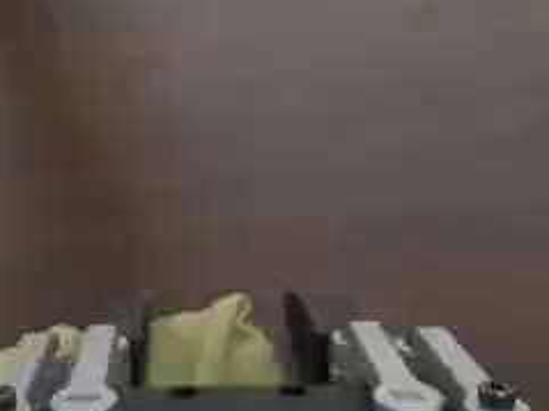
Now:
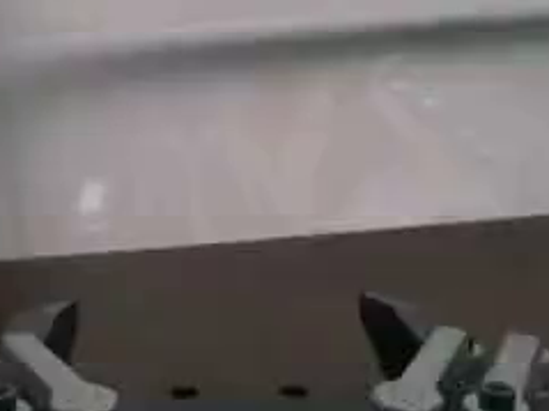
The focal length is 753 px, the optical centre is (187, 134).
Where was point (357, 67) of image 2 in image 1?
out of view
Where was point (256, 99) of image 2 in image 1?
out of view
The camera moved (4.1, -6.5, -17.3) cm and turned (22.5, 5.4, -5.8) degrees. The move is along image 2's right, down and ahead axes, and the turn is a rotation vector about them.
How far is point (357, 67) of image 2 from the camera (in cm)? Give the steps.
Same point in image 1: out of view, so can't triangulate
Estimated depth ~ 82.5 cm
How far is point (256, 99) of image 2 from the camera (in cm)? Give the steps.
Same point in image 1: out of view, so can't triangulate
Estimated depth ~ 83.4 cm
